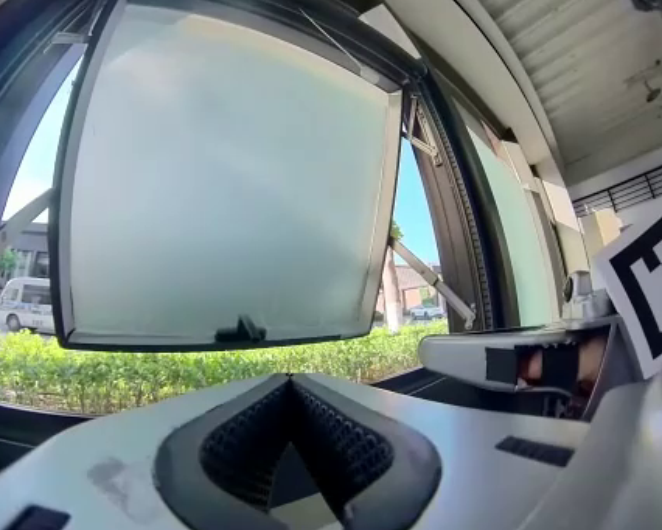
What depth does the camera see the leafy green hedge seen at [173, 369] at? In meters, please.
approximately 0.873 meters
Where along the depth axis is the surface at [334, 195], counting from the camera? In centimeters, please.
approximately 61.2 centimeters
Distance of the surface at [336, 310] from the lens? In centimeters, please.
approximately 67.6 centimeters
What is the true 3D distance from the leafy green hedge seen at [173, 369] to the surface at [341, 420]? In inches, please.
approximately 45.5 inches
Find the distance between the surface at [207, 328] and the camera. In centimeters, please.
approximately 46.9 centimeters
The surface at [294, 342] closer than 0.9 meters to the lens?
yes
